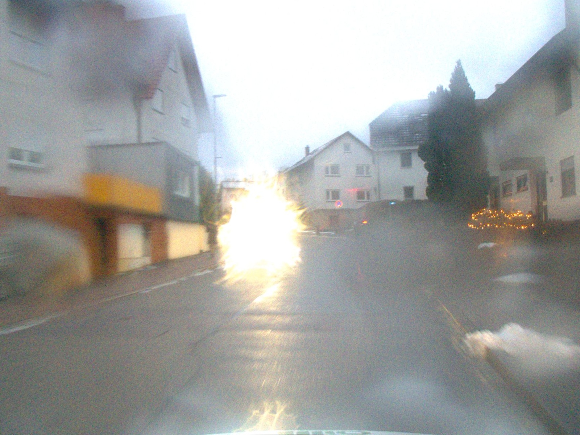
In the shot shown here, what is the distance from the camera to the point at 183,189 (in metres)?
25.7

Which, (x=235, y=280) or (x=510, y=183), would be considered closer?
(x=235, y=280)

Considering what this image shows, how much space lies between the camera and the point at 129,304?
11.1 m

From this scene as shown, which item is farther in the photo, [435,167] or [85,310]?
[435,167]

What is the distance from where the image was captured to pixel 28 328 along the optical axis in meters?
8.64

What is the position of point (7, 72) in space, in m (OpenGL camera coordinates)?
(-7.01, 3.43, -14.55)

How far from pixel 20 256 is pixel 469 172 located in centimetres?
1908

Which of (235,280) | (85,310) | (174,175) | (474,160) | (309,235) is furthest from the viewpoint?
(309,235)

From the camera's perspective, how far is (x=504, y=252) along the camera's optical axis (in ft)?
59.4

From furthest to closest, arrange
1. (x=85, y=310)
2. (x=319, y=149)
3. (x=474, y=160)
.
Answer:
(x=319, y=149) → (x=474, y=160) → (x=85, y=310)

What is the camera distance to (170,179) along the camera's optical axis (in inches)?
928

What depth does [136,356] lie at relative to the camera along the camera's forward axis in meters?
6.80

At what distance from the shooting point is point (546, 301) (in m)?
9.47

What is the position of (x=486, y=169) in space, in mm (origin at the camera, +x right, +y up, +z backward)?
(8686, 2050, -25844)

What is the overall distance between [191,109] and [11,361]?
104 ft

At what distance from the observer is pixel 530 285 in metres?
11.4

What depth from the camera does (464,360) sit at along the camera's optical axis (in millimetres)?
6312

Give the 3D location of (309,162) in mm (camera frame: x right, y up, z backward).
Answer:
(2413, 6320, -70840)

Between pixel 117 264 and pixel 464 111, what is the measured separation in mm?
16052

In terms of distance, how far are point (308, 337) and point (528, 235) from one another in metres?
13.7

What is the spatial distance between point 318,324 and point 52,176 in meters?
12.3

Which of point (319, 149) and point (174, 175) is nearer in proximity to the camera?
point (174, 175)

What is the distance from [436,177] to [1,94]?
18720mm
